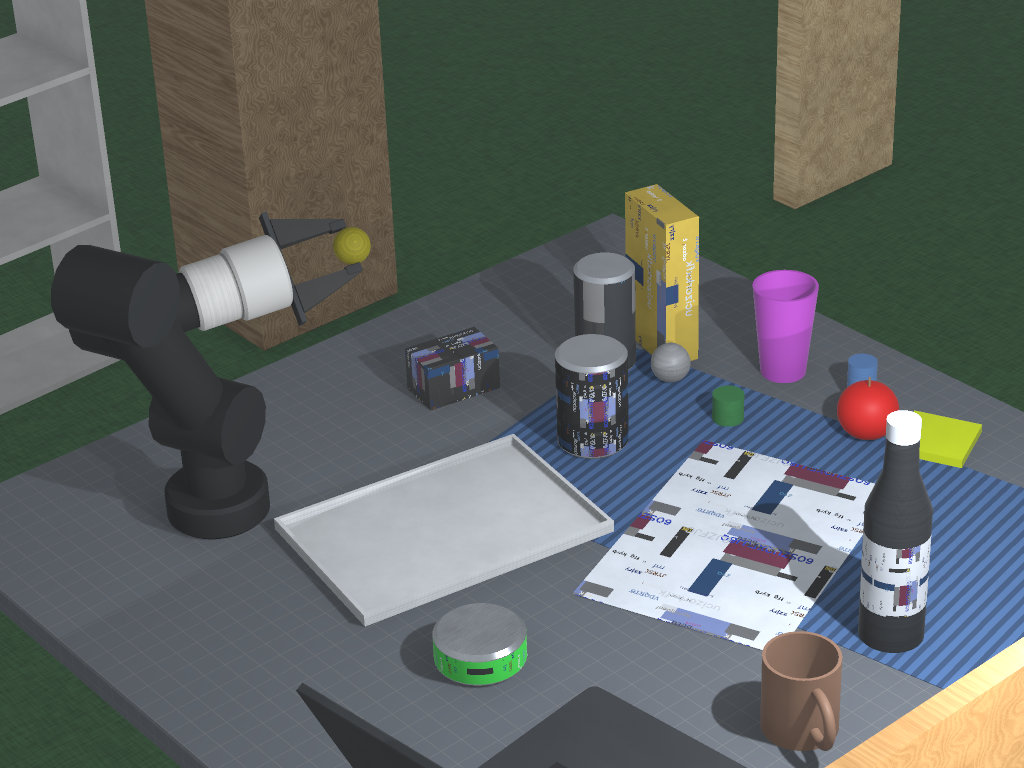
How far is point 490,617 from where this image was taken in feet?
7.001

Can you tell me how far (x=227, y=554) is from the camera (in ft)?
7.523

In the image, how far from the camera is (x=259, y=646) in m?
2.166

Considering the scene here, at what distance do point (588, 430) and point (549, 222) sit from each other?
6.801ft

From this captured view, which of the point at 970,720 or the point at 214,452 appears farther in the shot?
the point at 214,452

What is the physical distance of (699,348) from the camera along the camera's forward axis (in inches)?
102.25

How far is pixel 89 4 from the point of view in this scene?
544.4 centimetres

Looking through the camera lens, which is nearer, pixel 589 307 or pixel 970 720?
pixel 970 720

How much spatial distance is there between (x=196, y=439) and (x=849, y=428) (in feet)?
2.183

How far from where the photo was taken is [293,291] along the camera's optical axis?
2.446 m

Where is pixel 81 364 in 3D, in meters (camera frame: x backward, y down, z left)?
(-4.021, -0.033, 0.737)

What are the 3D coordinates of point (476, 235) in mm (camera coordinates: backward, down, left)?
(-4400, -278, 66)

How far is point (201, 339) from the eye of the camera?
410.4 centimetres

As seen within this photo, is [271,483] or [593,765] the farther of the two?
[271,483]

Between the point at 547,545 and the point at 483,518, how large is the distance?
3.52 inches

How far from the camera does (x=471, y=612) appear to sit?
2141 mm

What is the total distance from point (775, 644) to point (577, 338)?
0.493 meters

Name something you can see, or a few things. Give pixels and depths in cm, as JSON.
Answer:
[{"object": "can", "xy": [592, 396], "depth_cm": 237.0}]
